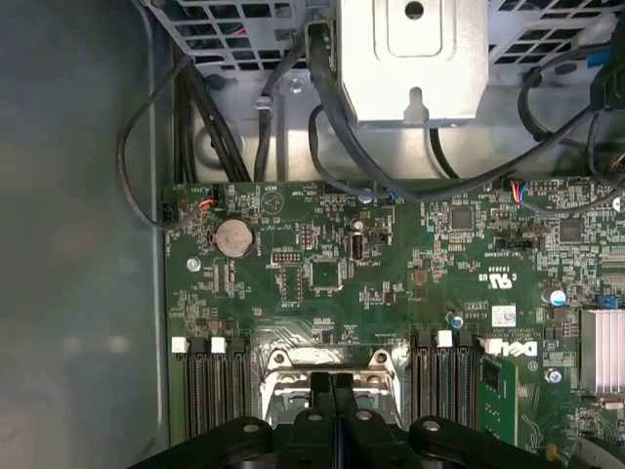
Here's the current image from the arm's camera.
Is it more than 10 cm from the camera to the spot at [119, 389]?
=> Yes.
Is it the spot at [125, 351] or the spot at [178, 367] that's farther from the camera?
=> The spot at [178, 367].
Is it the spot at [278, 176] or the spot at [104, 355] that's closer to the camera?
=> The spot at [104, 355].
